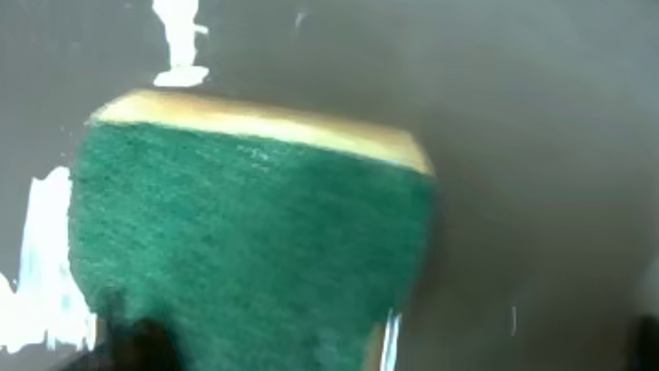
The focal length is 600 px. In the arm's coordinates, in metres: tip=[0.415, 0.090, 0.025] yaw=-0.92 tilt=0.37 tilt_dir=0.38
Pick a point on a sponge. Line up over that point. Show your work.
Sponge: at (254, 208)
Where the gripper would land: (391, 338)
Offset right in the image ≈ -0.022 m
Offset up in the image ≈ 0.023 m
Image right, in the arm's axes = (cos(yaw), sin(yaw)) = (cos(-0.92), sin(-0.92)) = (0.606, -0.796)
Image up, in the arm's axes = (-sin(yaw), cos(yaw)) = (0.796, 0.606)
Move = offset right · image right + offset up · image up = -0.022 · (0.606, -0.796) + 0.023 · (0.796, 0.606) = (0.005, 0.031) m
Goal = tip + move = (0.415, 0.090) + (0.005, 0.031) = (0.420, 0.121) m
Length of the move = √(0.005² + 0.031²) = 0.031 m
Lined up already (within 0.02 m)? 0.031 ≥ 0.02, so no
